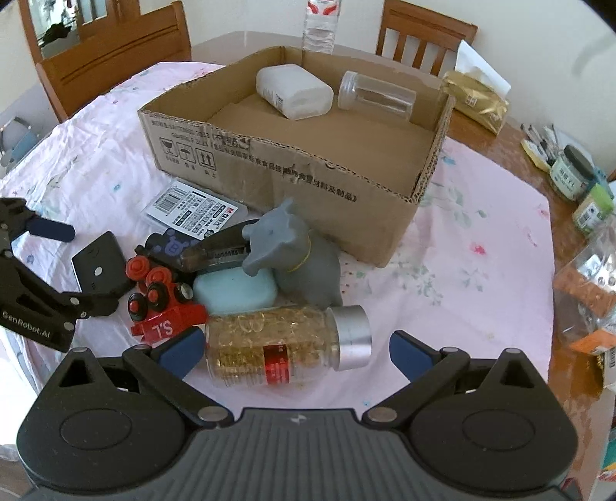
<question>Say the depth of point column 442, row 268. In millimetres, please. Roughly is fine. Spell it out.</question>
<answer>two hundred twenty-five millimetres</answer>
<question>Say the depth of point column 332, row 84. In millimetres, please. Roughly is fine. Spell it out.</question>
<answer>three hundred forty-one millimetres</answer>
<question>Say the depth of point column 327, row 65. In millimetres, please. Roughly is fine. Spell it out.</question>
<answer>three hundred twenty-one millimetres</answer>
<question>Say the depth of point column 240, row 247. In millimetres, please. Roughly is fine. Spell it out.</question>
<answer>one hundred eighty-six millimetres</answer>
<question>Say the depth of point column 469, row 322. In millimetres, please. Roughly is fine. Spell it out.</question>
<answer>two hundred millimetres</answer>
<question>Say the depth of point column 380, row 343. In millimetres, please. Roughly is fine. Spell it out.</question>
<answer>one hundred ninety millimetres</answer>
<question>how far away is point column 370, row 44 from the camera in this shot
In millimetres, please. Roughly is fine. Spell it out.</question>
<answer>nine hundred fifty-six millimetres</answer>
